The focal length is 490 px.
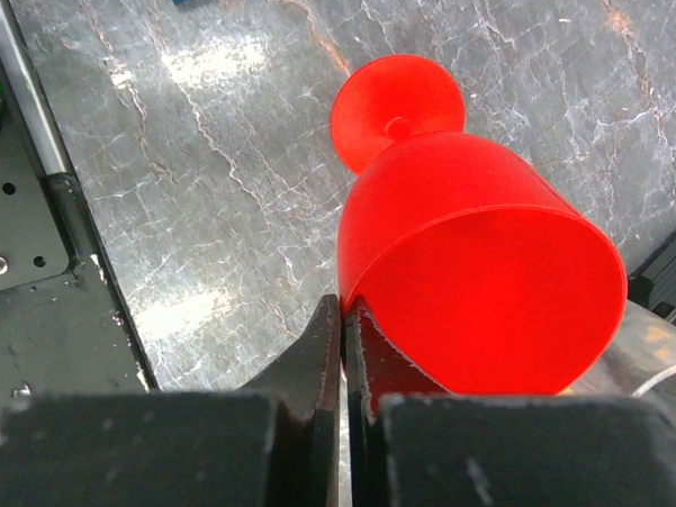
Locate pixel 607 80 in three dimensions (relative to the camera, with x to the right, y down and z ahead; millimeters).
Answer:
(171, -110, 301)

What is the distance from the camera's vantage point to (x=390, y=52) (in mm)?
274

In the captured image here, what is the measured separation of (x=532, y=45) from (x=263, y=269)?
0.21 m

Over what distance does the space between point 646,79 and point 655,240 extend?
0.360 feet

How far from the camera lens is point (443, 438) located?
3.2 cm

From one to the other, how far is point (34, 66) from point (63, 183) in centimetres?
5.9

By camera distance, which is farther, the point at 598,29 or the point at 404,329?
the point at 598,29

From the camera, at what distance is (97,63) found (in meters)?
0.25

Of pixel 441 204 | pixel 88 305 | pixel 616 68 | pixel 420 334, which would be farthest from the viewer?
pixel 616 68

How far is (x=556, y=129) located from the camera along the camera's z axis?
11.90 inches

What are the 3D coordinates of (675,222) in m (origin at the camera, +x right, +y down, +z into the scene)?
(0.237, -0.022, 0.333)

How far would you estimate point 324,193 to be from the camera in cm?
28.7

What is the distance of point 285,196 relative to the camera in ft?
0.93

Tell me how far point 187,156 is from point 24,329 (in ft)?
0.43

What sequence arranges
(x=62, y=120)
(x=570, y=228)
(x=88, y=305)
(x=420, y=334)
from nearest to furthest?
(x=570, y=228) < (x=420, y=334) < (x=62, y=120) < (x=88, y=305)

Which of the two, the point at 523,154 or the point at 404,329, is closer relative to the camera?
the point at 404,329

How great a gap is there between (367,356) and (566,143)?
269 mm

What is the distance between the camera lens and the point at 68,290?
0.27 metres

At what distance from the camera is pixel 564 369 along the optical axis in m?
0.15

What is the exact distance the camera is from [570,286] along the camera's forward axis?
14.9 centimetres

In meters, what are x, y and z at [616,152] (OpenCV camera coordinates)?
(0.184, -0.067, 0.313)

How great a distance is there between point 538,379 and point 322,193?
0.17 metres

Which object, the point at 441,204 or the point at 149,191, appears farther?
the point at 149,191
